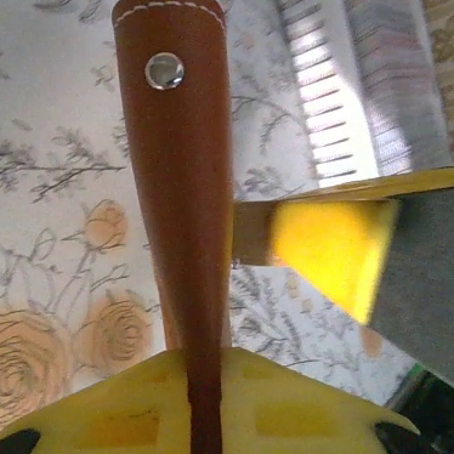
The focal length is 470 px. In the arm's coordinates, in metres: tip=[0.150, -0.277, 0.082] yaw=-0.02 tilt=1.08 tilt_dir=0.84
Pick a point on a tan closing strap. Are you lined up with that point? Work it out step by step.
Tan closing strap: at (170, 27)
Where the gripper would land if it went straight down: (23, 363)
Error right in the picture: about -0.024 m, after correcting for the viewing angle (in raw pixels, the point is right of the landing spot)
Error up in the picture: about 0.060 m
Picture right, in the arm's axes = (cos(yaw), sin(yaw)) = (cos(-0.02), sin(-0.02)) = (1.000, -0.020)
Picture up, in the arm's axes = (-sin(yaw), cos(yaw)) = (0.020, 1.000)
Move = error right * picture right + error up * picture up = -0.024 * (1.000, -0.020) + 0.060 * (0.020, 1.000) = (-0.023, 0.060) m
New position = tip + move = (0.150, -0.277) + (-0.023, 0.060) = (0.127, -0.217) m
Distance to move = sqrt((-0.023)^2 + 0.060^2) = 0.064 m
Lined up (within 0.02 m)? 0.064 >= 0.02, so no
